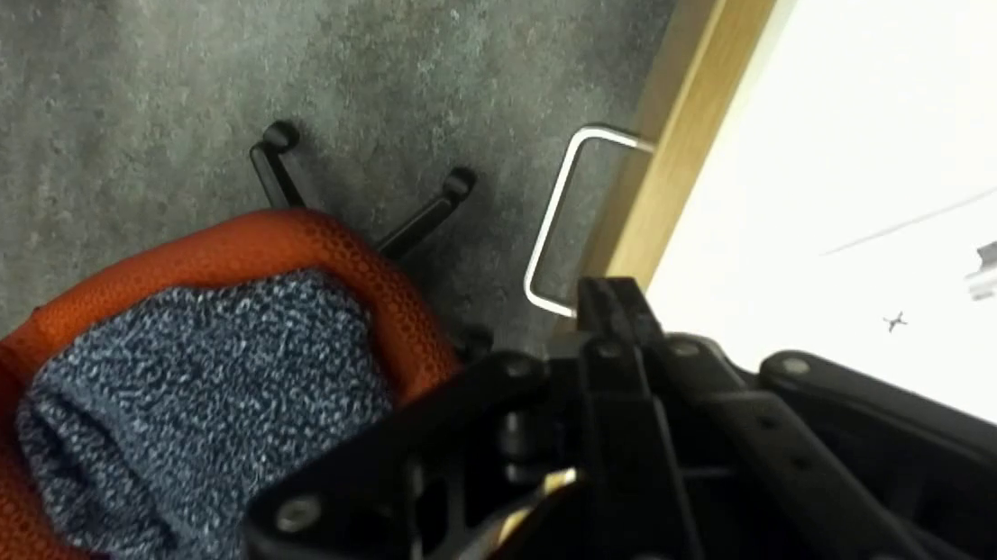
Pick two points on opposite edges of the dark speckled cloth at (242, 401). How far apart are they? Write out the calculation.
True span ≈ 42.8 cm
Edges: (45, 506), (367, 336)
Span in pixels = √((367 − 45)² + (506 − 336)²) = 364 px
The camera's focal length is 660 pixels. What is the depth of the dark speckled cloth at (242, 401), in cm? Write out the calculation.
Distance from the camera = focal length × true span ÷ span in pixels = 660 × 42.8 ÷ 364 = 77.6 cm
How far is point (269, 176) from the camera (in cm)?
121.3
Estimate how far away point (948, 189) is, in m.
0.334
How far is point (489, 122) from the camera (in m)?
1.162
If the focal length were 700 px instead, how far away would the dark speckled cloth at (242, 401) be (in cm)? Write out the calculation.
Distance from the camera = focal length × true span ÷ span in pixels = 700 × 42.8 ÷ 364 = 82.3 cm
